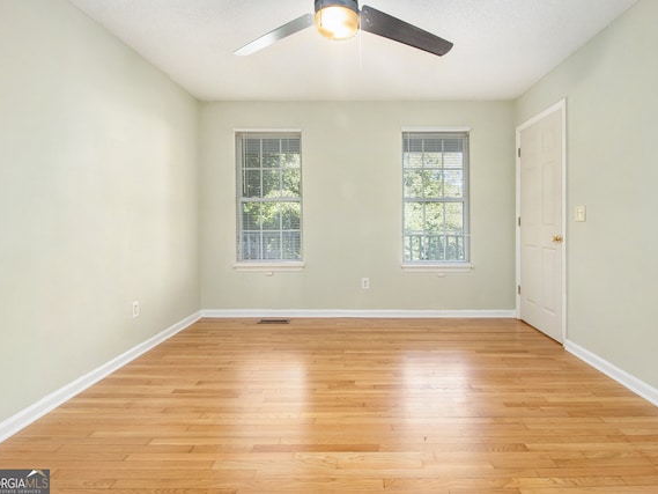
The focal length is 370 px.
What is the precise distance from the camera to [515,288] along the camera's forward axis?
161 inches

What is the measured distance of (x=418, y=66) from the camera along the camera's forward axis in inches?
127

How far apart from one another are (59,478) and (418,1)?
311cm

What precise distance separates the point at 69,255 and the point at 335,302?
2.60 metres

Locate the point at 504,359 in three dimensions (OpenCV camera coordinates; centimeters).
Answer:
(139, 88, 284)

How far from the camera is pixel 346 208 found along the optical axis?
4.21m

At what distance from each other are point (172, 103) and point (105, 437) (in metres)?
2.99

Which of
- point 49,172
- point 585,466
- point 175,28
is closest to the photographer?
point 585,466

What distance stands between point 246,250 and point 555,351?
3275mm

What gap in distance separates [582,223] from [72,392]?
3.79 metres

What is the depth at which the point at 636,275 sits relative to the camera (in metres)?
2.27

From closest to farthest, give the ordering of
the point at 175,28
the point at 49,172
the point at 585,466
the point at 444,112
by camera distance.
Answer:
the point at 585,466, the point at 49,172, the point at 175,28, the point at 444,112

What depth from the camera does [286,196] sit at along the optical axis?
14.1ft

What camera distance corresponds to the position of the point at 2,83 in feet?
6.33

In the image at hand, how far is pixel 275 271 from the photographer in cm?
428

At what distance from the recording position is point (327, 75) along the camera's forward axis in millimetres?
3471

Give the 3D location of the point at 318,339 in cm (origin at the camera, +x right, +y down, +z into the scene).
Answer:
(-9, 86, 343)

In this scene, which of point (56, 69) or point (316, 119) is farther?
point (316, 119)

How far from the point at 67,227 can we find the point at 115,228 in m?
0.47

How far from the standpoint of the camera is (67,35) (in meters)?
2.37

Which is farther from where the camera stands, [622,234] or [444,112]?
[444,112]

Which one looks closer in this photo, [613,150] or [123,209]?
[613,150]

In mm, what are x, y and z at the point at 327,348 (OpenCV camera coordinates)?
(-5, 874, 3164)
